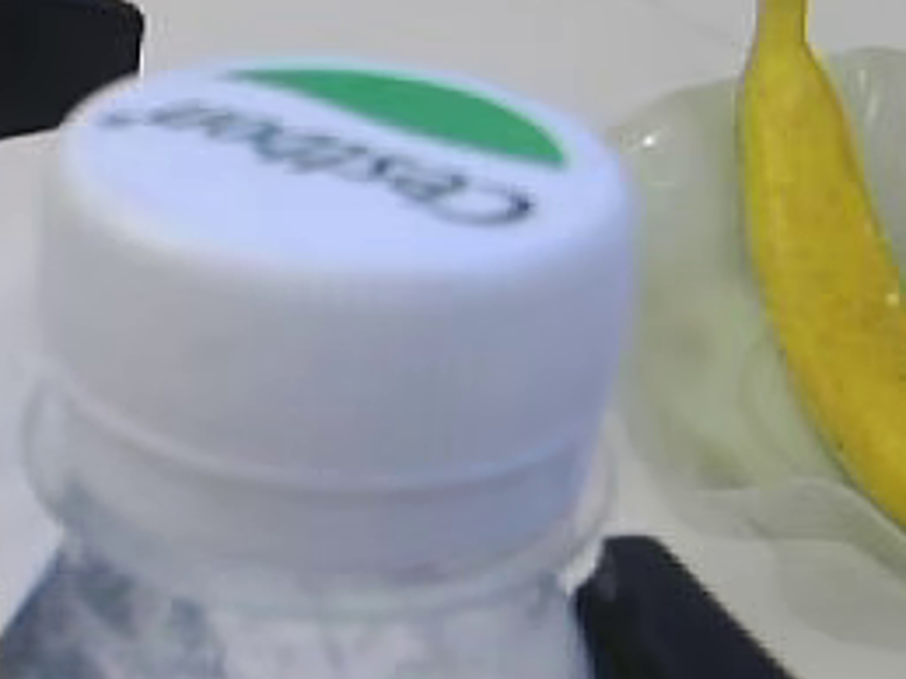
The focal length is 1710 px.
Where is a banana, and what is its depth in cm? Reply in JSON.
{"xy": [886, 400], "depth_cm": 47.3}
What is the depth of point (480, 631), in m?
0.092
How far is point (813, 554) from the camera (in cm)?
48.4
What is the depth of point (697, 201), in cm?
56.9
